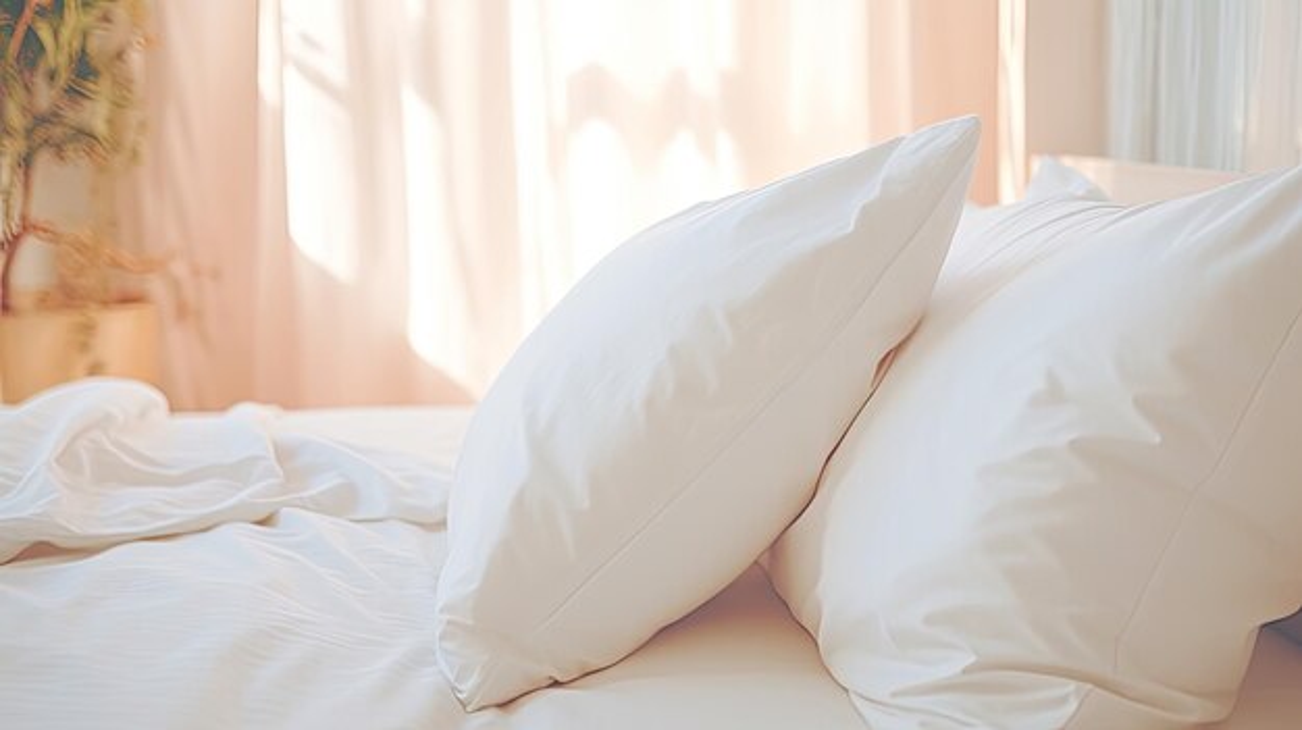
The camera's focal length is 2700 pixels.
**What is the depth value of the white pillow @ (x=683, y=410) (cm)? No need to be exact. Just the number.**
195

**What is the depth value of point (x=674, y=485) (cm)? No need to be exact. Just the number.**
195

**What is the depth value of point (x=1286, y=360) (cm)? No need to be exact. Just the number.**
177

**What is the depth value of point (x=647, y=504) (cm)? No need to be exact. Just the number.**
195

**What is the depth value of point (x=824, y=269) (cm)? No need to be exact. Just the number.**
196

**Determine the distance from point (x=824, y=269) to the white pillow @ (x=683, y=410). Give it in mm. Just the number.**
145

